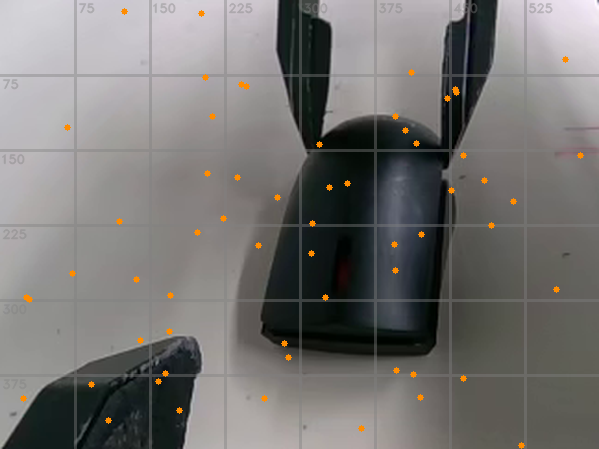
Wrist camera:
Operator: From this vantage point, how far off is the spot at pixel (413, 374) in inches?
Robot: 9.0 in.
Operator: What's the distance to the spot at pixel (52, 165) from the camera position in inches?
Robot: 14.4 in.
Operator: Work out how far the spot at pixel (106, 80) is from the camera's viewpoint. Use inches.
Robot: 17.2 in.
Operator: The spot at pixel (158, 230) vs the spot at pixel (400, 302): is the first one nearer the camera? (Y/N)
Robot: N.
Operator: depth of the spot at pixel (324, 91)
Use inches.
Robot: 11.5 in.
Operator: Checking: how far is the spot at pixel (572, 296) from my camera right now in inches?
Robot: 9.6 in.
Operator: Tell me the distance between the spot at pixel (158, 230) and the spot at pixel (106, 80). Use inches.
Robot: 6.3 in.
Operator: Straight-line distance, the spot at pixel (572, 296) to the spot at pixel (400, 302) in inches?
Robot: 2.5 in.
